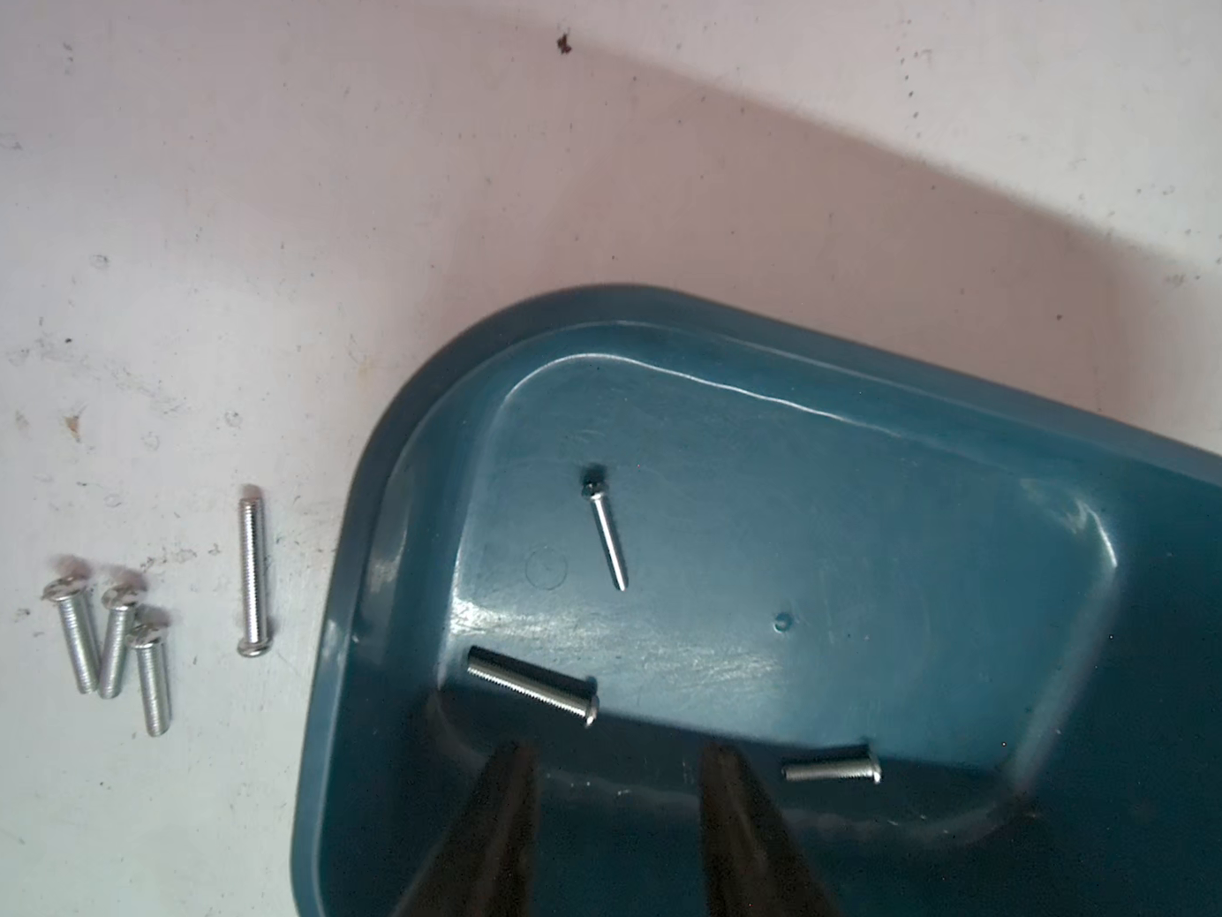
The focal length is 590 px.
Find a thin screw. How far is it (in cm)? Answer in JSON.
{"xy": [607, 536], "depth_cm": 17.8}
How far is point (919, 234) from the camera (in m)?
0.17
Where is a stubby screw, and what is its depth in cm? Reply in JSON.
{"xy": [534, 691], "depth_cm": 18.9}
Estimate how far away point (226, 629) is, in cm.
17.6
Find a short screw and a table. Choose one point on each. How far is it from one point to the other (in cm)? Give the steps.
Short screw: pixel (833, 770), depth ≈ 20.6 cm
Table: pixel (41, 197), depth ≈ 14.4 cm
Difference in the image plane ≈ 27.0 cm
Depth difference = 20.6 − 14.4 = 6.2 cm
Distance = √(difference in the image plane² + depth difference²) = √(27.0² + 6.2²) = 27.7 cm
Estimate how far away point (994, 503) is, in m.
0.19
